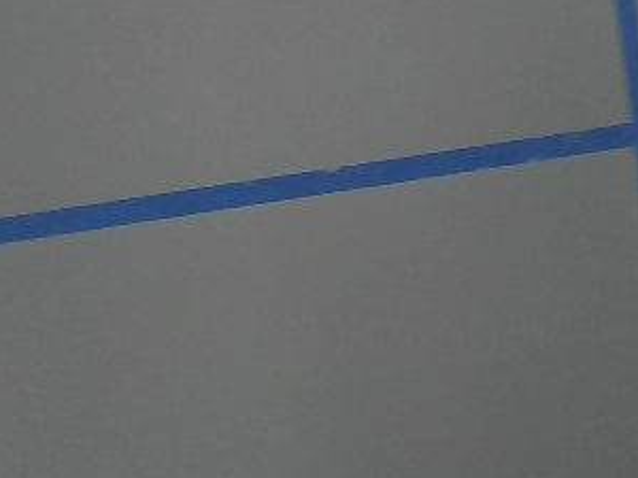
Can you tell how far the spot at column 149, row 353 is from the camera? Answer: 15.5in.
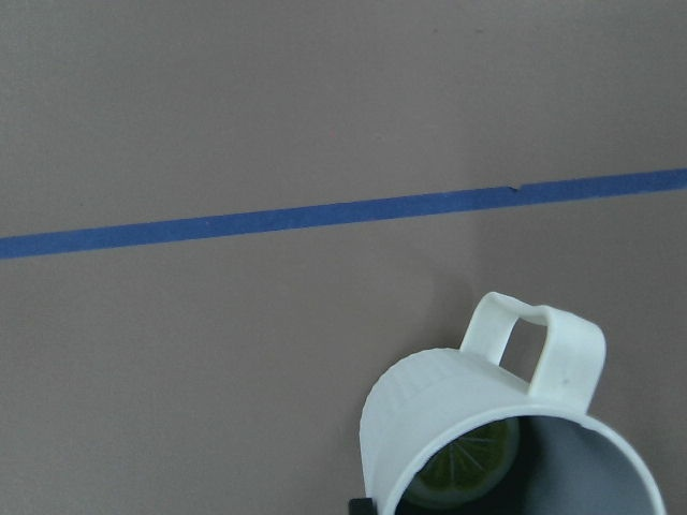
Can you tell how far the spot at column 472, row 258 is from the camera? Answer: 9.4in.
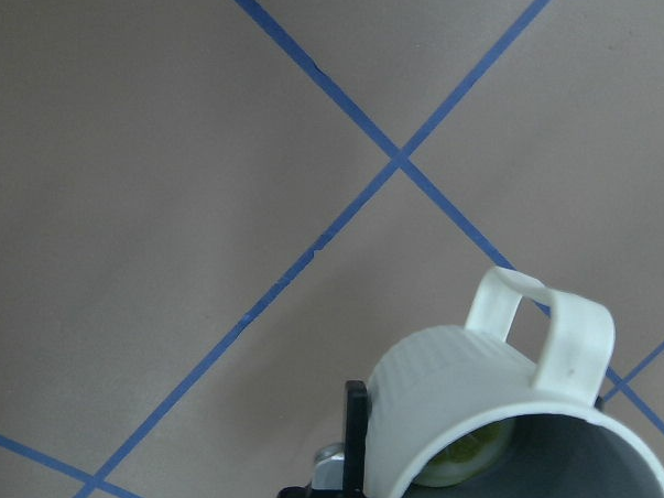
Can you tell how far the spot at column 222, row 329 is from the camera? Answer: 17.2in.
